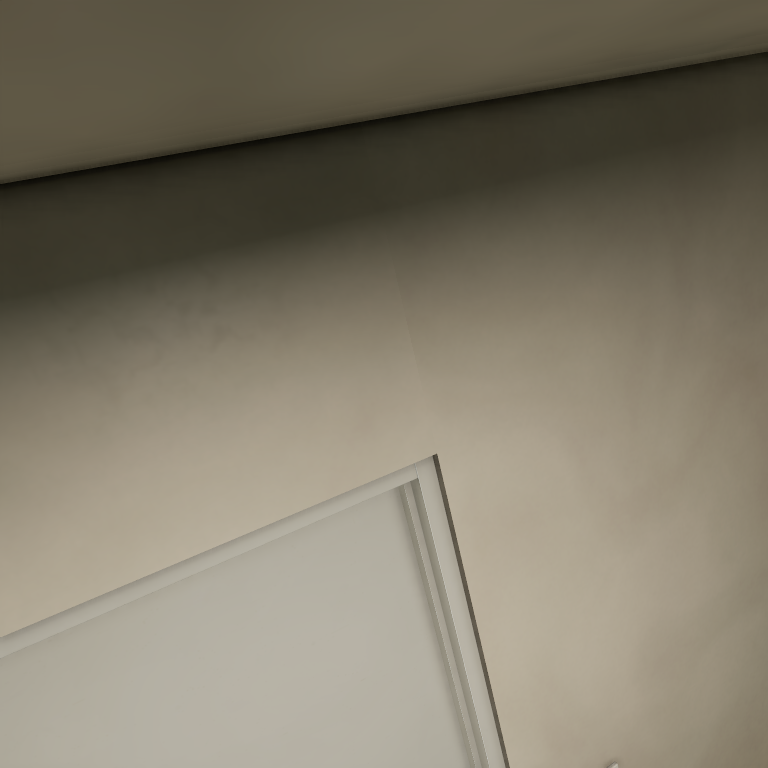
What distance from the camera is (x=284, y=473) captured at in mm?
666

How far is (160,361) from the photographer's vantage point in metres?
0.589

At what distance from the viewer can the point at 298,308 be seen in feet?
2.100

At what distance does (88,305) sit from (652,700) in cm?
117.8

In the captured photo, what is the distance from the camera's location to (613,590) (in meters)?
0.939

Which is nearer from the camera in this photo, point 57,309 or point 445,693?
point 57,309

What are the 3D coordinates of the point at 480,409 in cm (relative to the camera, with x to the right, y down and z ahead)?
(13.8, 3.7, 76.7)

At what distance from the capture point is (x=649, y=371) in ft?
2.913

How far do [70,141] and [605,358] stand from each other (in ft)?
2.451

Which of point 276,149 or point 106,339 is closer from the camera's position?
point 106,339

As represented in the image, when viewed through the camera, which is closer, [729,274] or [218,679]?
[218,679]

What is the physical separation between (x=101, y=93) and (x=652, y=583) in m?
1.075

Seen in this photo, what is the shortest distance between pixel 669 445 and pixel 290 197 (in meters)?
0.758

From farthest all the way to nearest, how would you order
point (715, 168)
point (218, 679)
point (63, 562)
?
point (715, 168)
point (218, 679)
point (63, 562)

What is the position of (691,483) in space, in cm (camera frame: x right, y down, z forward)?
(56.0, 18.1, 97.6)

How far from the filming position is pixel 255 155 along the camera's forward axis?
594 millimetres

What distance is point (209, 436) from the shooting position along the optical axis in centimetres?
62.3

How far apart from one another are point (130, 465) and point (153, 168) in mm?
319

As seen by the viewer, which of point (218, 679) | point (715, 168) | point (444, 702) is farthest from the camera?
point (444, 702)

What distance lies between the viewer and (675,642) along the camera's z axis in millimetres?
1032

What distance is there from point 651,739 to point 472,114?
1.180 metres

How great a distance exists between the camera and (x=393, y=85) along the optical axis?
0.510 m

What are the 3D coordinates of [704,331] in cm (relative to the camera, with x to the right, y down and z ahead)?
(55.4, -9.1, 92.5)
